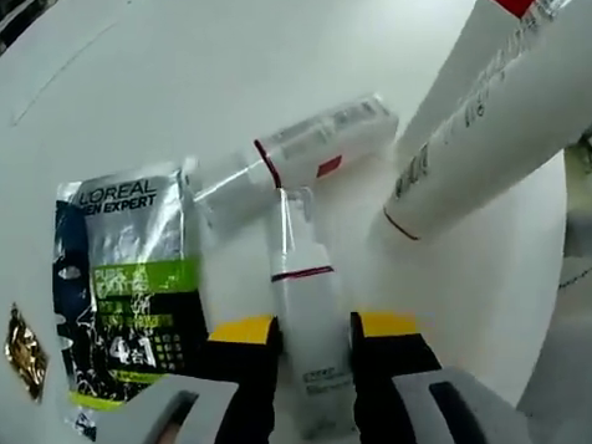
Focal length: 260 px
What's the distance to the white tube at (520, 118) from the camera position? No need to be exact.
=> About 3cm.
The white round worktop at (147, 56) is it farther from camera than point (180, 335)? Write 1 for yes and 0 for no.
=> 1
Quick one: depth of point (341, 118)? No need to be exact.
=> About 13cm.
